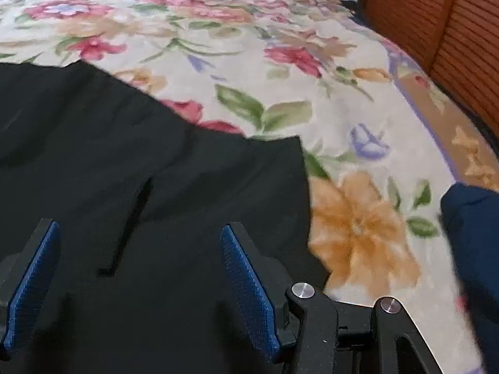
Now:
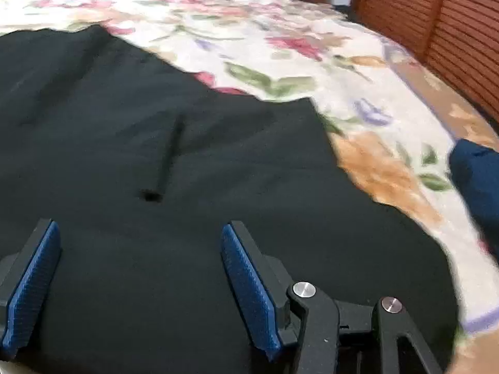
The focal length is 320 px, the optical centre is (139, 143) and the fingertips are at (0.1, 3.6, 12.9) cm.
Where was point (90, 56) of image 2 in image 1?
[66, 102]
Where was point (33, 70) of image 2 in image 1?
[7, 121]
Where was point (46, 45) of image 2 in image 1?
[24, 87]
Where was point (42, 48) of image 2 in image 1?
[20, 91]
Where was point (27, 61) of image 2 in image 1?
[3, 108]
